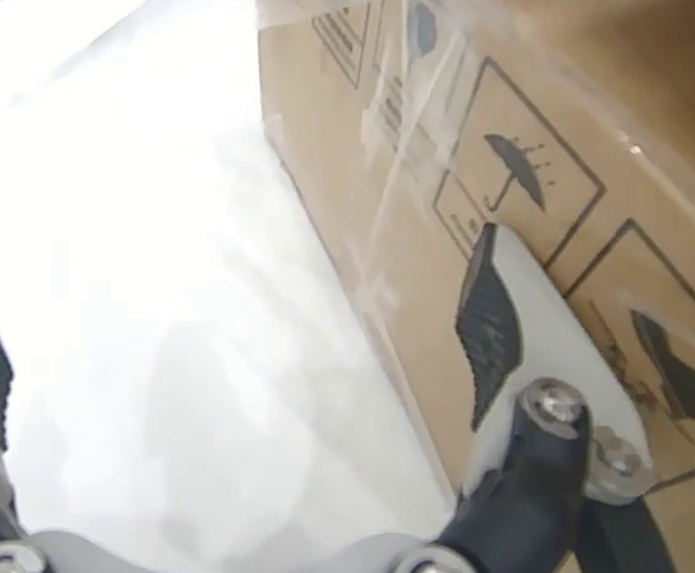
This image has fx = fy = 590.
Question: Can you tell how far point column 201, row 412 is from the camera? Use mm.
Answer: 225

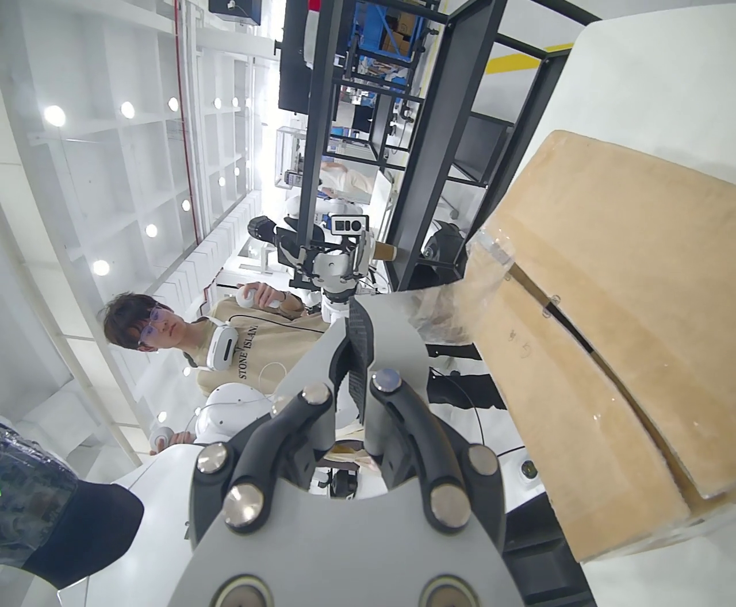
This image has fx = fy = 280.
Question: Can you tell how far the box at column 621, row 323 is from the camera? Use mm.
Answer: 177

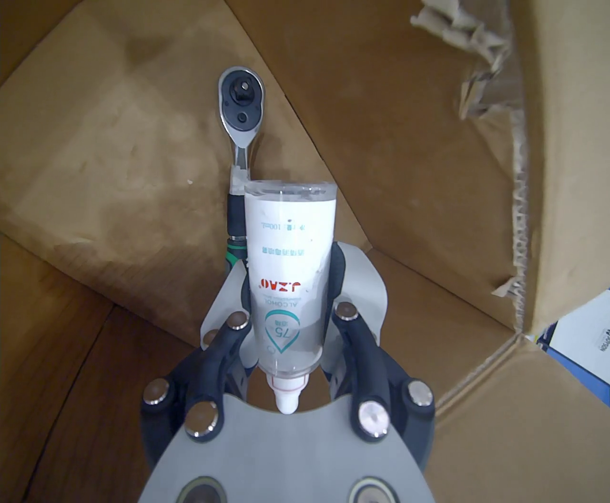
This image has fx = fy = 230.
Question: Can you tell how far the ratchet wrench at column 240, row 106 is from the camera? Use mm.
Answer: 149

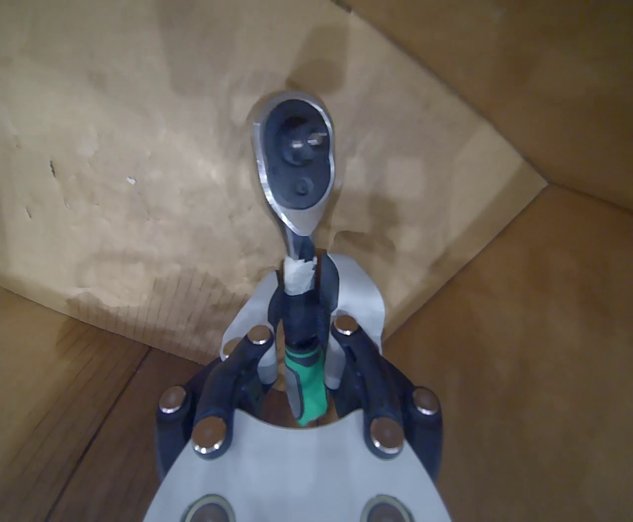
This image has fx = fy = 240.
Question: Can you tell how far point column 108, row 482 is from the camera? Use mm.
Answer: 128

